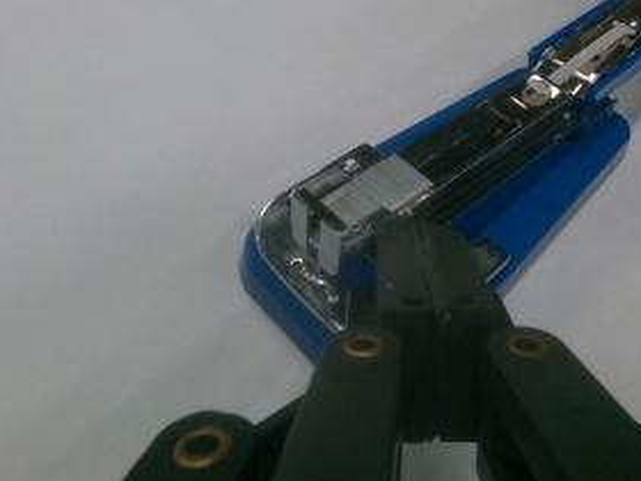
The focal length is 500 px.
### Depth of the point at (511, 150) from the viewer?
Around 12.9 centimeters.

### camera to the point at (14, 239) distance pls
Around 14.2 centimeters.

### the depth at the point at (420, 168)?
Its depth is about 11.3 centimeters.

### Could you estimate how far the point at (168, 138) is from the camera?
Somewhere near 16.7 centimeters.

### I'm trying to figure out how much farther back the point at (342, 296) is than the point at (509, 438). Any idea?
The point at (342, 296) is farther by 3.5 centimeters.

